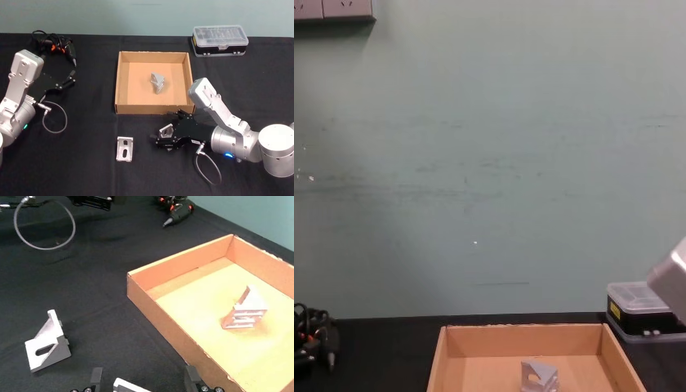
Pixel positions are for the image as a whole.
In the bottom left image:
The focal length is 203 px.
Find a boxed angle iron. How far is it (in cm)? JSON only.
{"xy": [245, 311], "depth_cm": 21.8}
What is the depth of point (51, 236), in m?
0.371
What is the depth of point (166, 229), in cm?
41.2
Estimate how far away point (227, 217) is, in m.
0.730
